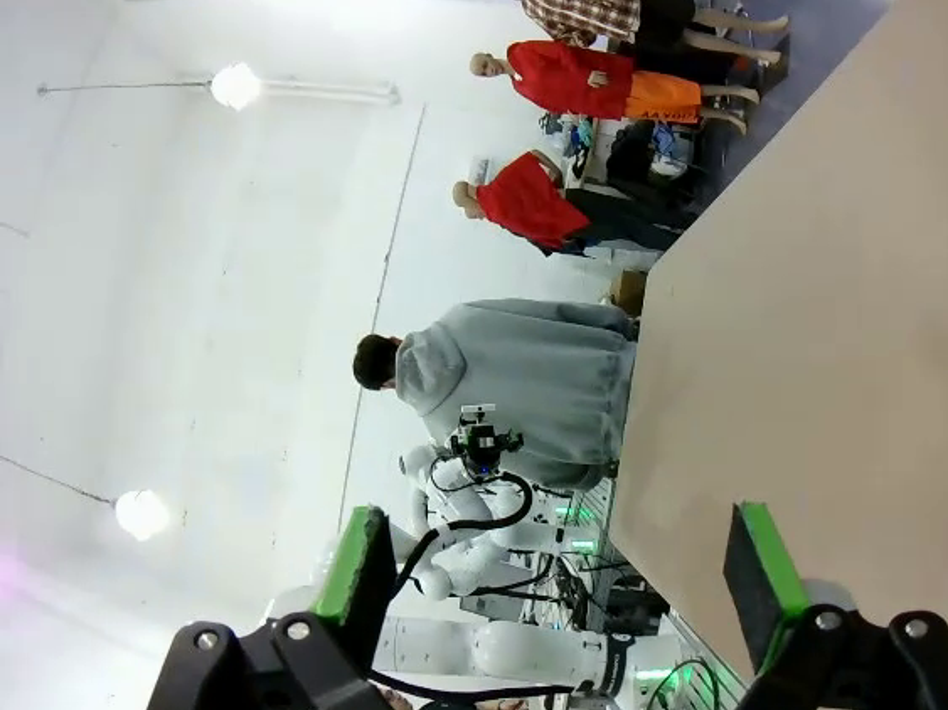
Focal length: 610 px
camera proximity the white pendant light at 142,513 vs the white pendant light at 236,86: The white pendant light at 142,513
